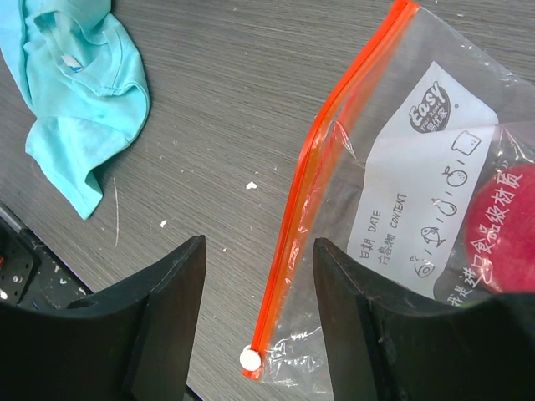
To set a sponge in the same half of the image as the red fruit seen at 500,216, should the robot put it in the right or left half?
Answer:
Right
The bag seen at 415,177 would end up on which side, left or right, if the picture were turned through 180°?
Answer:
Left
Measuring x from the photo's centre, increasing to the left, is the red fruit seen at 500,216's horizontal error positive or negative?
Answer:
Negative
